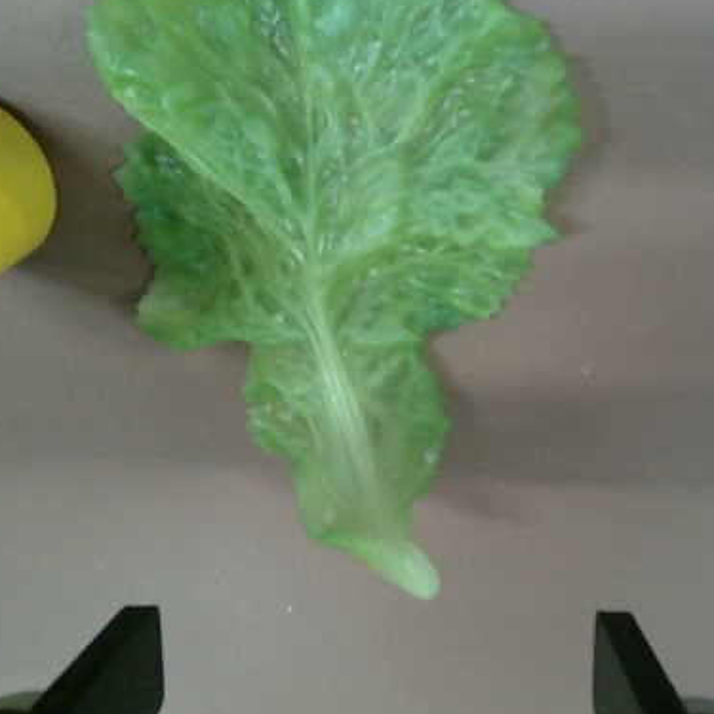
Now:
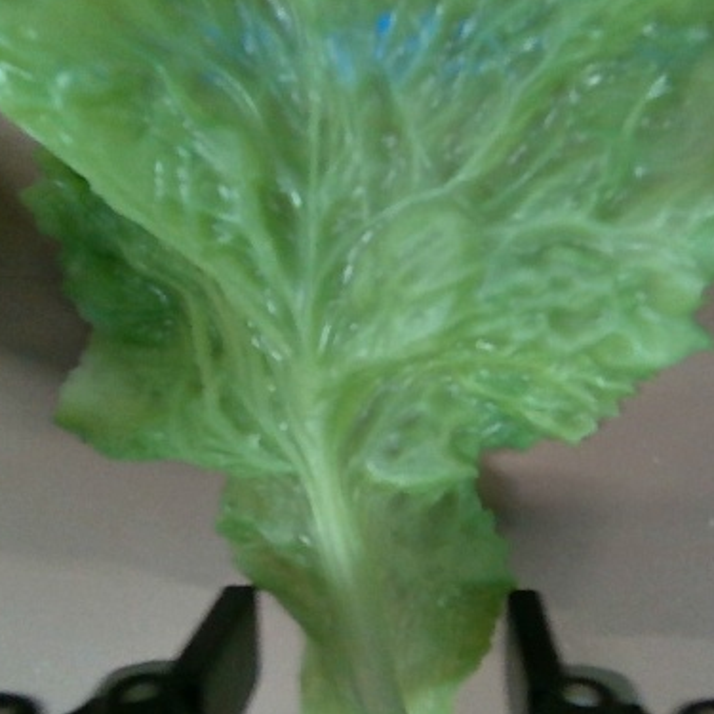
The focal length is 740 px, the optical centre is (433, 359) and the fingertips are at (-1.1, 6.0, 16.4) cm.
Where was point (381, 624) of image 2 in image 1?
[365, 449]
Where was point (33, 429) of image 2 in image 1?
[108, 353]
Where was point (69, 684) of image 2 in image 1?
[129, 574]
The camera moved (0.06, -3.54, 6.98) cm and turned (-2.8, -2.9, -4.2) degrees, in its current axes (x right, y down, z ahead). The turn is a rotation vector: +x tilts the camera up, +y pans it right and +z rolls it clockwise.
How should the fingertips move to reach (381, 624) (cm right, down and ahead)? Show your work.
Same point in image 1: (365, 449)
Lens distortion: small
With the camera's turn undone = (365, 449) rotated by (2.8, 2.9, 4.2) degrees = (398, 408)
Parallax in y = 408 − 624 = -216 px
Pixels from centre = 408 − 359 = 49 px
Depth = (focal length × move down − pixels from centre × move ahead) ÷ parallax = (740 × (-3.54) − 49 × 6.98) ÷ (-216) = (-2619.6 − 342.02) ÷ (-216) = -2961.62 ÷ (-216) = 13.7 cm
Right of the camera = (x − centre x) × depth ÷ focal length = (381 − 433) × 13.7 ÷ 740 = -1.0 cm
Down from the camera = (y − centre y) × depth ÷ focal length = (624 − 359) × 13.7 ÷ 740 = 4.9 cm
From the fingertips = (right, down, depth) − fingertips = (-1.0, 4.9, 13.7) − (-1.1, 6.0, 16.4) = (0.1, -1.1, -2.7) cm
Would closing now pinch that exact spot? maybe
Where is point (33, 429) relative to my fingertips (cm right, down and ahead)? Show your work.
Same point in image 1: (108, 353)
Lens distortion: small
With the camera's turn undone = (108, 353) rotated by (2.8, 2.9, 4.2) degrees = (154, 295)
Parallax in y = 295 − 429 = -134 px
Pixels from centre = 295 − 359 = -64 px
Depth = (focal length × move down − pixels from centre × move ahead) ÷ parallax = (740 × (-3.54) − (-64) × 6.98) ÷ (-134) = (-2619.6 − (-446.72)) ÷ (-134) = -2172.88 ÷ (-134) = 16.2 cm
Right of the camera = (x − centre x) × depth ÷ focal length = (33 − 433) × 16.2 ÷ 740 = -8.8 cm
Down from the camera = (y − centre y) × depth ÷ focal length = (429 − 359) × 16.2 ÷ 740 = 1.5 cm
From the fingertips = (right, down, depth) − fingertips = (-8.8, 1.5, 16.2) − (-1.1, 6.0, 16.4) = (-7.7, -4.5, -0.2) cm
Would closing now pinch that exact spot? no
